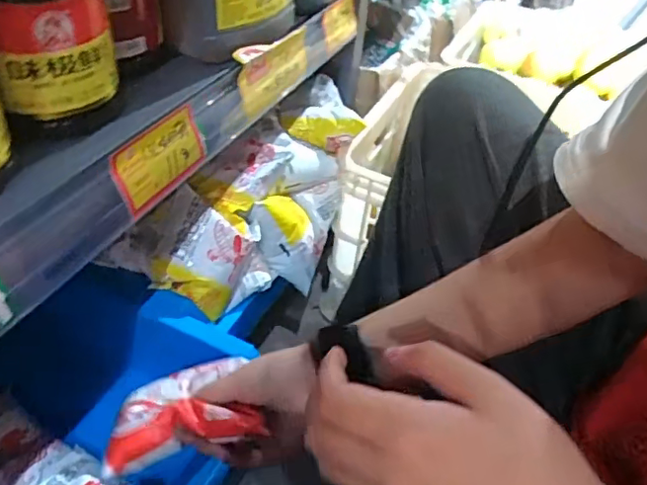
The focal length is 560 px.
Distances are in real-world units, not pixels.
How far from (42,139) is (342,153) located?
0.379 m

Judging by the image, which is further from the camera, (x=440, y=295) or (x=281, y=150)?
(x=281, y=150)

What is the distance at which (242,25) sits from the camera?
532mm

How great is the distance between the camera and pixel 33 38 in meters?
0.366

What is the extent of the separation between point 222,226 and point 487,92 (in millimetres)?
285

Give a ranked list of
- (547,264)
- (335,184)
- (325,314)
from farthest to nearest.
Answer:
(325,314)
(335,184)
(547,264)

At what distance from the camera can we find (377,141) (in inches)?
33.05

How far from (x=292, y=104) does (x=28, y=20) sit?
1.311 ft

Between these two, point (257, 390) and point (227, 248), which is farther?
point (227, 248)

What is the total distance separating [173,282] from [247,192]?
0.124 m

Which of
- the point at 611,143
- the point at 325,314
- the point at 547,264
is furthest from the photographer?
the point at 325,314

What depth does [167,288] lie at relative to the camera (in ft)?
1.893

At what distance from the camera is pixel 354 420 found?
233 mm

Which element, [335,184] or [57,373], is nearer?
[57,373]

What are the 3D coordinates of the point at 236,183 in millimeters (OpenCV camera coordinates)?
(-94, -65, 610)

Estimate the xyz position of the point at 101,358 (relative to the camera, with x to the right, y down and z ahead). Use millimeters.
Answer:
(-236, 122, 610)

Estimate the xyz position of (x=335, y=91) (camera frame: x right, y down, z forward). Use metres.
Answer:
(0.017, -0.215, 0.789)

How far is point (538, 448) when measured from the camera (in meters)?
0.217

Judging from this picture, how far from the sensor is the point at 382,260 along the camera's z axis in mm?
624

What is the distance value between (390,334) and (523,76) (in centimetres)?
81.2

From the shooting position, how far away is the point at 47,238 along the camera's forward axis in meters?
0.369

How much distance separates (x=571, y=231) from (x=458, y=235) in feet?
0.376

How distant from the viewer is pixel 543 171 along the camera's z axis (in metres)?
0.435
